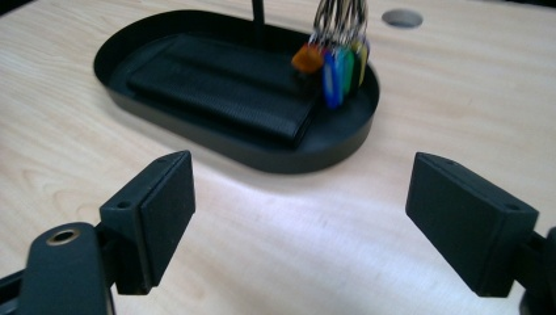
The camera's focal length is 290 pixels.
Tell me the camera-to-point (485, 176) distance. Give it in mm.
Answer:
215
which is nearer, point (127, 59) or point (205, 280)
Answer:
point (205, 280)
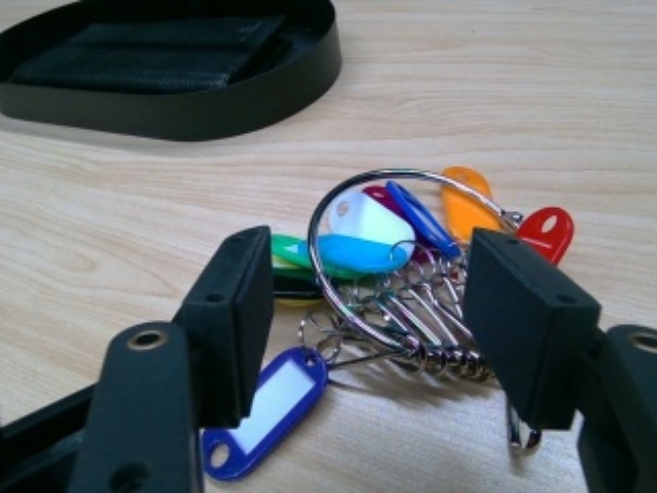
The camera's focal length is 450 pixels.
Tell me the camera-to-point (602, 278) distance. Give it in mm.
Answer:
156
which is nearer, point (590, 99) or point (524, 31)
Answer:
point (590, 99)
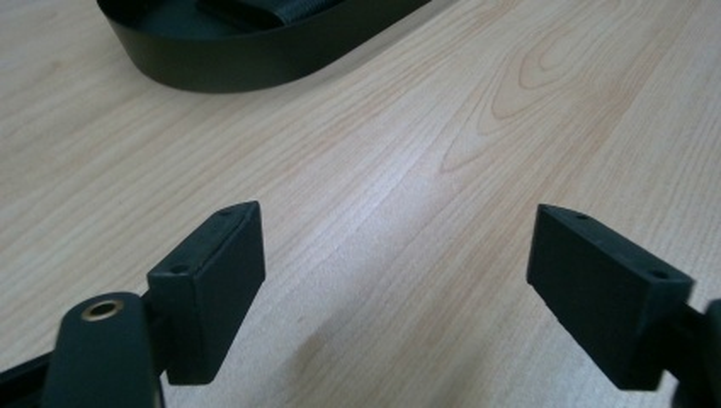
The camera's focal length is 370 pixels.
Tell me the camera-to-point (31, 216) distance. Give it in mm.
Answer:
151
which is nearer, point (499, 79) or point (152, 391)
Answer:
point (152, 391)
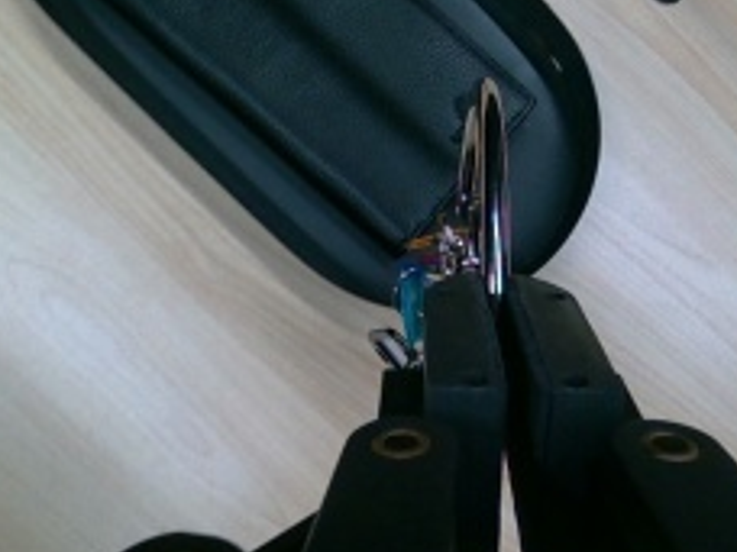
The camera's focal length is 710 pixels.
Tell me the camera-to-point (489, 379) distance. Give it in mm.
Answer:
80
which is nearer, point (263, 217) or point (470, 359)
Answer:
point (470, 359)
